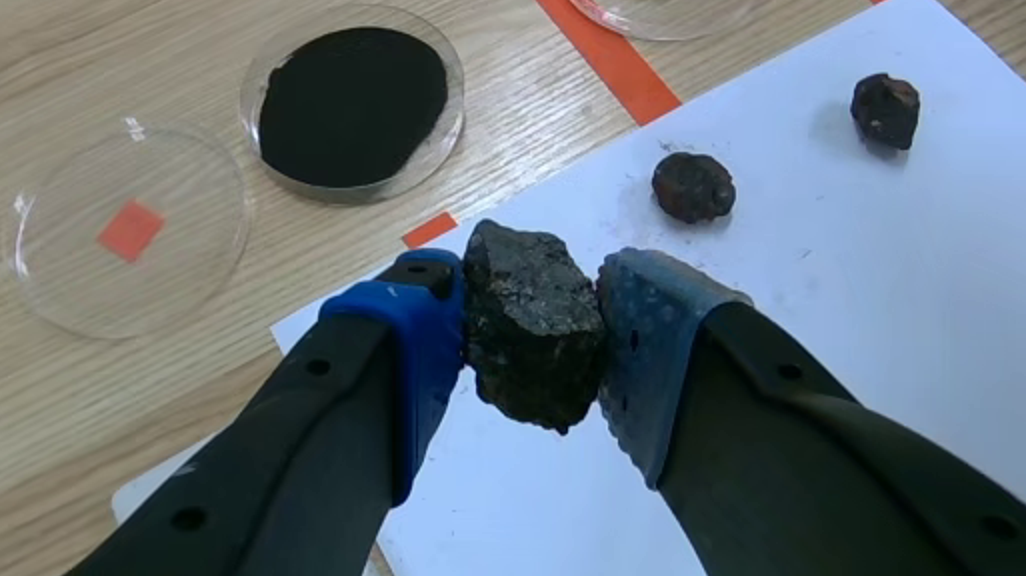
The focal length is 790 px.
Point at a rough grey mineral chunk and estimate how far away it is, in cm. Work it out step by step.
Position in the image: (533, 321)
Opposite edges: (533, 233), (537, 423)
Apparent size = √((537 - 533)² + (423 - 233)²) = 190 px
Physical size ≈ 3.6 cm
Depth = focal length × physical size / apparent size = 790 × 3.6 / 190 = 15.0 cm
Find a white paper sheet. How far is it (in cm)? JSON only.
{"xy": [933, 271], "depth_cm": 27.3}
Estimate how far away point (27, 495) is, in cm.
25.9
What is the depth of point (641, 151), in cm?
30.0
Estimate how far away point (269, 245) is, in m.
0.293
